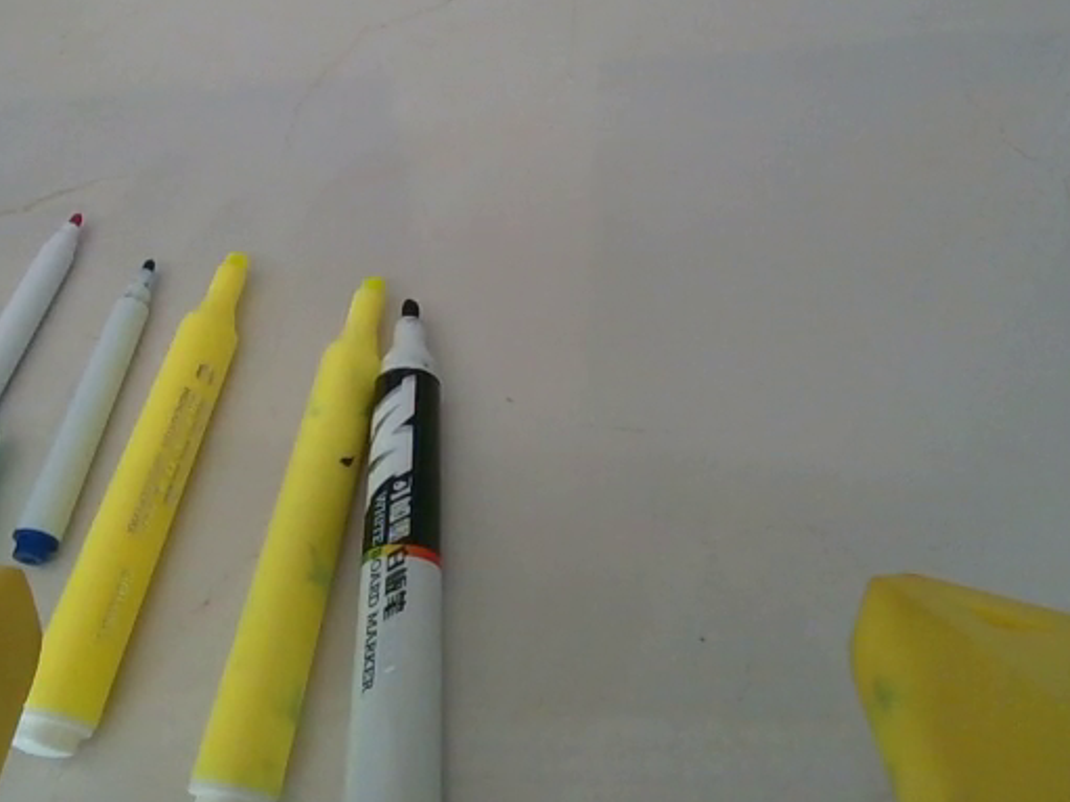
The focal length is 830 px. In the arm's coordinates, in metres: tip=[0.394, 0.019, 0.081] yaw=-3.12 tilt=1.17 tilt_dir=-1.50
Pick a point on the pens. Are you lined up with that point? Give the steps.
Pens: at (300, 526)
Where the gripper would land, going straight down: (483, 752)
Offset right in the image ≈ -0.034 m
Offset up in the image ≈ 0.039 m
Image right, in the arm's axes = (cos(yaw), sin(yaw)) = (cos(-3.12), sin(-3.12)) = (-1.000, -0.022)
Image up, in the arm's axes = (-sin(yaw), cos(yaw)) = (0.022, -1.000)
Move = offset right × image right + offset up × image up = -0.034 × (-1.000, -0.022) + 0.039 × (0.022, -1.000) = (0.035, -0.038) m
New position = tip + move = (0.394, 0.019) + (0.035, -0.038) = (0.429, -0.019) m
Distance to move = √(0.035² + (-0.038)²) = 0.052 m
Lined up (within 0.02 m)? 0.052 ≥ 0.02, so no
